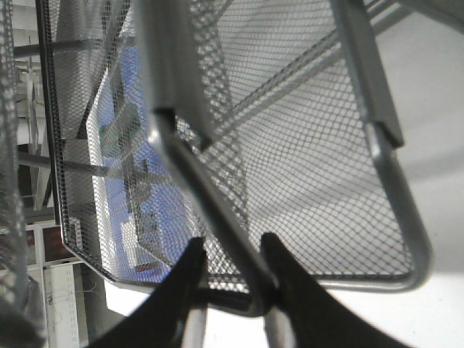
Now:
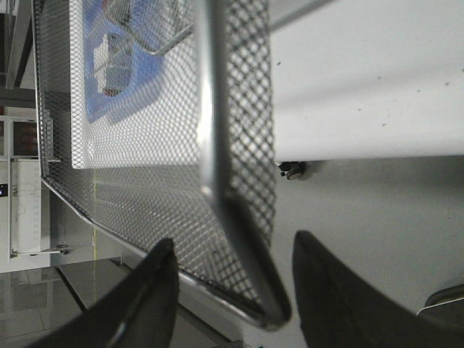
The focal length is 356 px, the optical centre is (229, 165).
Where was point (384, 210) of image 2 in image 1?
hidden
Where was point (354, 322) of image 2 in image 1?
on the gripper
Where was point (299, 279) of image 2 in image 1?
on the gripper
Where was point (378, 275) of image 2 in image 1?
out of view
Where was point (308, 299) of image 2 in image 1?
on the gripper
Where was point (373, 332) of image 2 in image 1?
on the gripper
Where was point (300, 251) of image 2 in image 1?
on the gripper
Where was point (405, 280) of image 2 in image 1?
out of view
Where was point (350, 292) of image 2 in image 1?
on the gripper
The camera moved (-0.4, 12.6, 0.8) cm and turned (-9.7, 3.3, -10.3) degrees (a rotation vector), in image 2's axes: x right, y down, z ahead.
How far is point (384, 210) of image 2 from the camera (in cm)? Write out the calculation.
In image 1: hidden, so can't triangulate
Estimated depth ≈ 100.6 cm
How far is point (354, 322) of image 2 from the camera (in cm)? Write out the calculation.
In image 1: it moves with the camera, so can't triangulate
Estimated depth ≈ 6.5 cm
